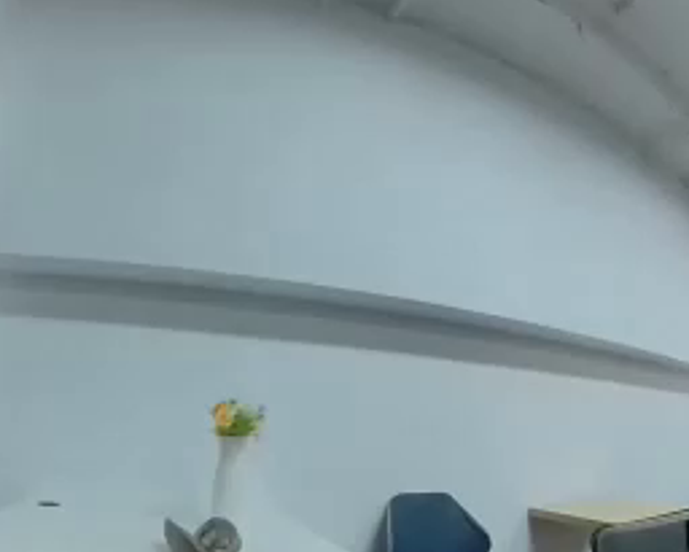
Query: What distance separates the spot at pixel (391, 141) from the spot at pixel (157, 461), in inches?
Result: About 60.1 in apart.
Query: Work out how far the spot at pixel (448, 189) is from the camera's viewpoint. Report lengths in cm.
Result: Somewhere near 178.5 cm.
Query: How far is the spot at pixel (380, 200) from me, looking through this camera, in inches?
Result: Approximately 63.0 in.
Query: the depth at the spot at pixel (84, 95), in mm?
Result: 1263 mm or so.
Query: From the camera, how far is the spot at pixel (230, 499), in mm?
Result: The depth is 833 mm.
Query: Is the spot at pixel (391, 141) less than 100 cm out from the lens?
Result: No
